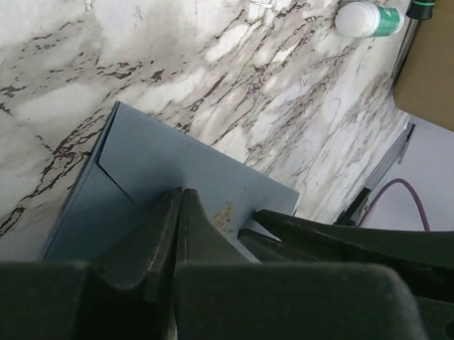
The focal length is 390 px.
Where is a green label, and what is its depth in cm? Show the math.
Location: (389, 16)
Edge pixels: (384, 36), (390, 8)
Size in the image = √((390 − 384)² + (36 − 8)²) = 29 px
True size ≈ 1.6 cm
Depth = focal length × true size / size in the image = 390 × 1.6 / 29 = 21.5 cm
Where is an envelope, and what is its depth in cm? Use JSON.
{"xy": [142, 158], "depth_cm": 12.6}
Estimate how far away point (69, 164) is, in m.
0.104
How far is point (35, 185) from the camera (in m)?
0.098
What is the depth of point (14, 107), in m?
0.084
